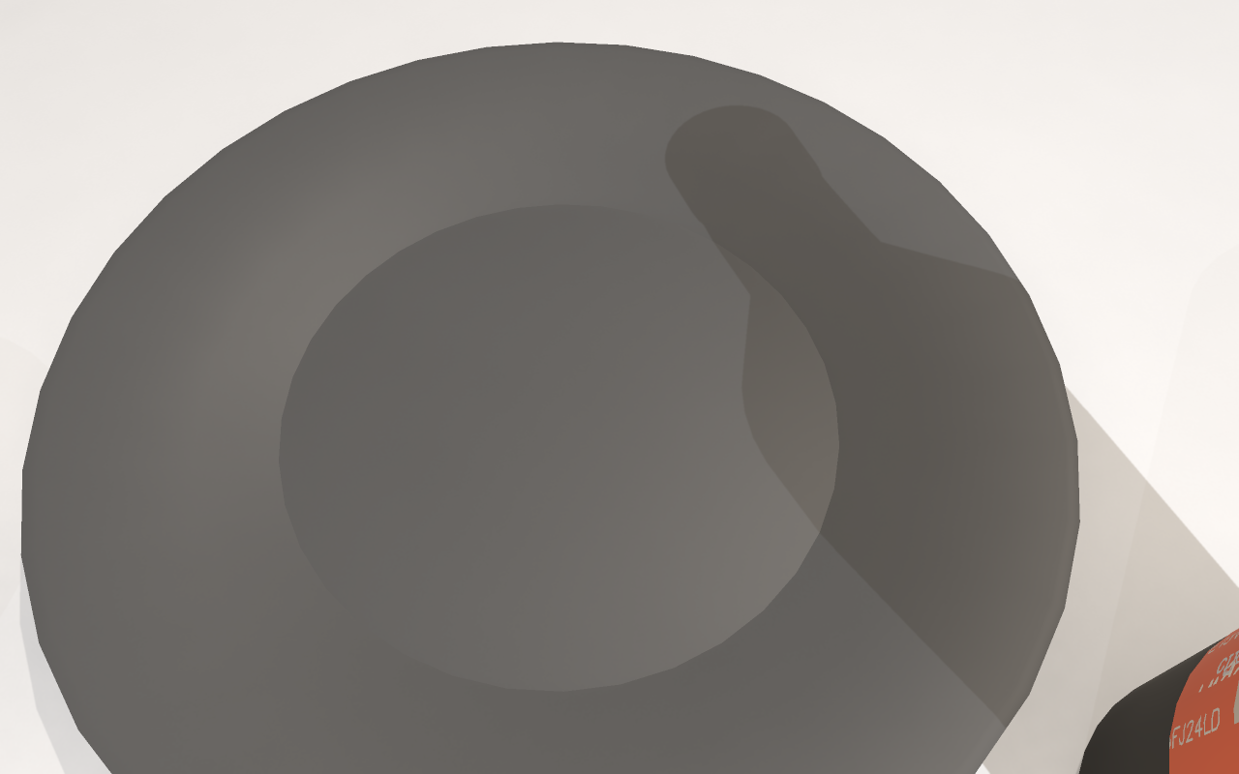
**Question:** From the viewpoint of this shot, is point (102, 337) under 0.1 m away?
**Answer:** Nope

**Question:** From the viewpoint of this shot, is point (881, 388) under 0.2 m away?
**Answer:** Nope

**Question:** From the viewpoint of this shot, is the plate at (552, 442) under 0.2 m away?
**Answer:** Nope

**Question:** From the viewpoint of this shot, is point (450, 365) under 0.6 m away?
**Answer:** Yep

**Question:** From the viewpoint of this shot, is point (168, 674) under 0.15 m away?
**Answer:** Nope

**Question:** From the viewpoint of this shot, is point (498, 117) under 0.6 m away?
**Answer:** Yep

